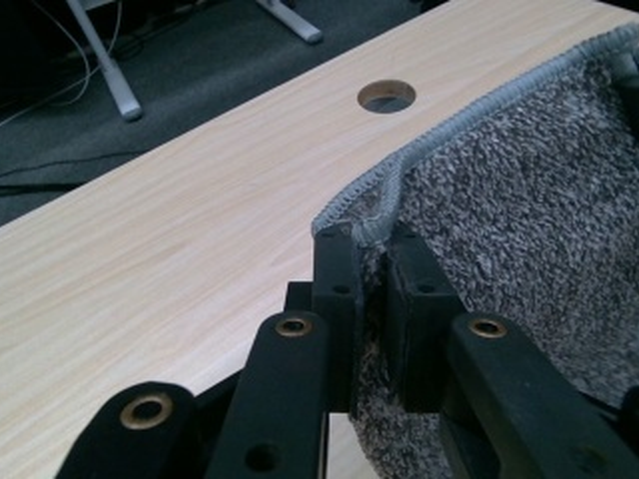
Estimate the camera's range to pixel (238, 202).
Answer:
I'd estimate 31.6 centimeters.
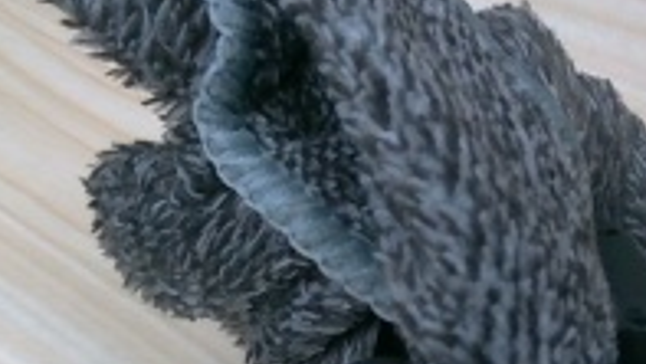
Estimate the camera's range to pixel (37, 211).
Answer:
I'd estimate 20.4 centimeters.
